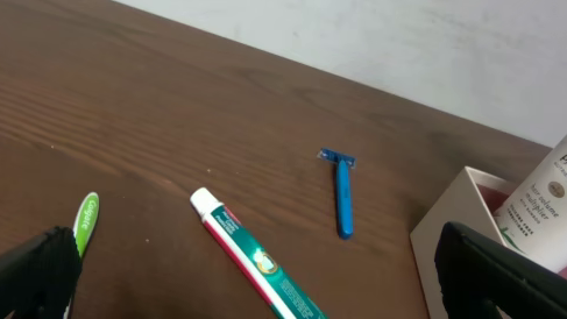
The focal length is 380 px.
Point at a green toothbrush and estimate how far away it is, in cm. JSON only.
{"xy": [86, 218], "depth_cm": 26.1}
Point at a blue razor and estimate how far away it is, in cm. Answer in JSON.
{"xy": [337, 157], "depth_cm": 40.8}
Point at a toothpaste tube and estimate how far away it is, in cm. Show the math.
Pixel: (281, 291)
Endpoints: (242, 271), (265, 250)
Size in the image = √((265 - 242)² + (271 - 250)²) = 31 px
Actual size ≈ 2.1 cm
Distance = focal length × actual size / size in the image = 380 × 2.1 / 31 = 25.7 cm
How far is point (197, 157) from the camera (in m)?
0.36
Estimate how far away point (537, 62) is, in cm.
56.6
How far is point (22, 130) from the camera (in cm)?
32.3
